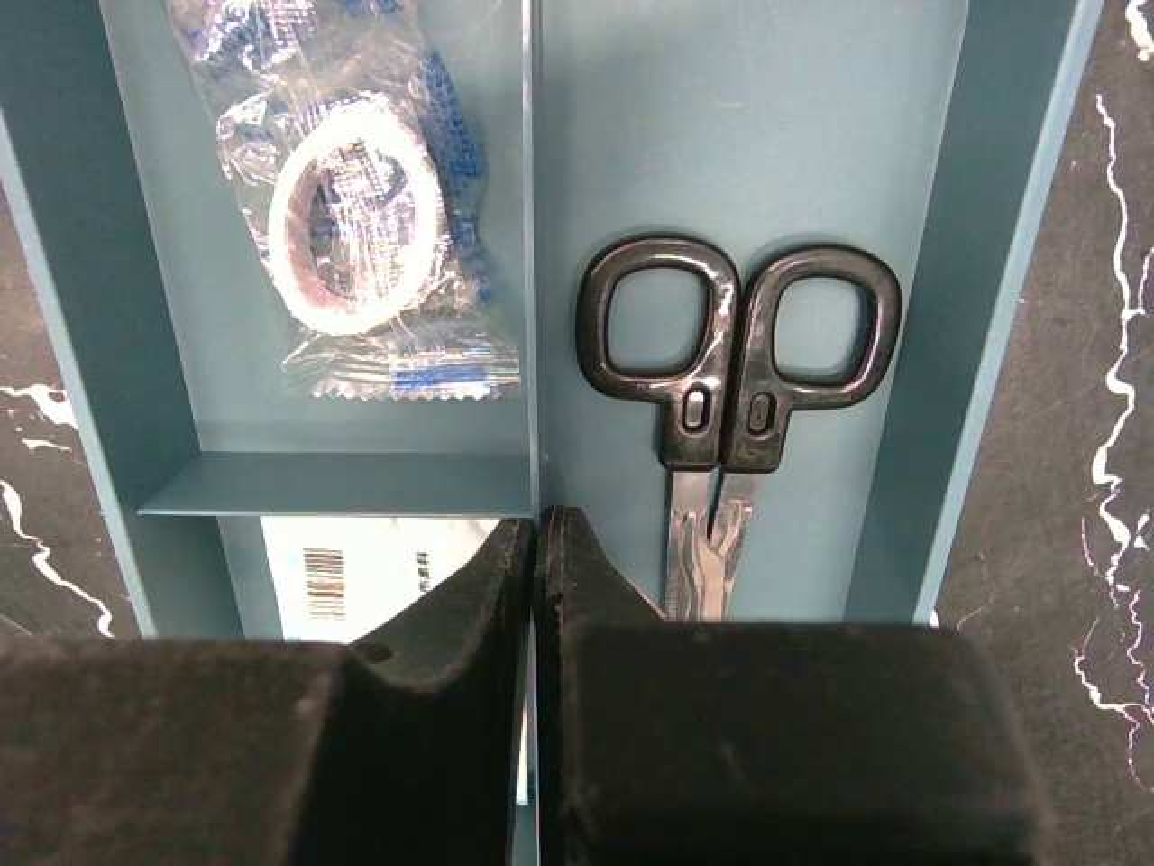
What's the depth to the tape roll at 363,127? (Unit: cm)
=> ~12.2 cm
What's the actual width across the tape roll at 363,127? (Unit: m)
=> ~0.031 m
